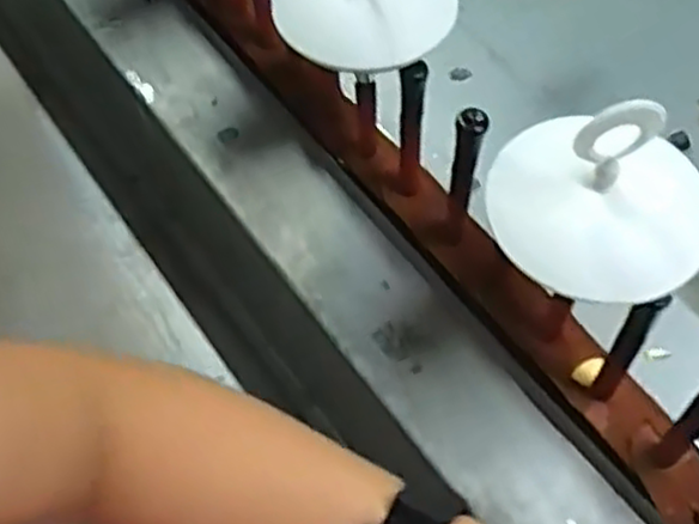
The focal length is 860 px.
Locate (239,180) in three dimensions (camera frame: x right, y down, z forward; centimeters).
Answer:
(-9.4, -7.2, 73.5)

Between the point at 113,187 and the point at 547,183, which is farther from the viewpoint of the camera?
the point at 113,187

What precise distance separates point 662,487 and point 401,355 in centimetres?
19.2

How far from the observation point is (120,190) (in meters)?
0.987

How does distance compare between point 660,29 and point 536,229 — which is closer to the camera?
point 536,229

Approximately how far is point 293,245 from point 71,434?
1.132ft

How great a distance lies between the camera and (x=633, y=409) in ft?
2.017

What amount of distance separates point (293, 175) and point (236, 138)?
0.062m

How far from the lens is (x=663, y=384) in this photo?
65.1 cm

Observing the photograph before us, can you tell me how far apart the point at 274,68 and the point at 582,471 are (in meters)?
0.415

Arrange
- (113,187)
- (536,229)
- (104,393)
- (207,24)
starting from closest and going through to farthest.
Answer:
(104,393)
(536,229)
(207,24)
(113,187)

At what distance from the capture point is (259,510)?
349mm

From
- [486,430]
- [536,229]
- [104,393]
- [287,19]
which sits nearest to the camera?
[104,393]

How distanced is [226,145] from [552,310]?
311 mm

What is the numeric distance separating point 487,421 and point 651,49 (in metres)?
0.401

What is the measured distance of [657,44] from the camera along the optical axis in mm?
803

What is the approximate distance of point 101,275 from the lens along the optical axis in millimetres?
897

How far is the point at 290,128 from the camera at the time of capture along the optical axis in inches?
29.54

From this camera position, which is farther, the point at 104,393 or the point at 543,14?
the point at 543,14

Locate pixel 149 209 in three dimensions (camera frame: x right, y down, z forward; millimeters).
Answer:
(-228, -62, 981)

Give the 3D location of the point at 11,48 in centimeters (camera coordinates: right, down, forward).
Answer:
(-44.0, -27.9, 109.2)

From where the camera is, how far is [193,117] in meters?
0.752

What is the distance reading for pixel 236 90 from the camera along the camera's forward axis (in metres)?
0.771
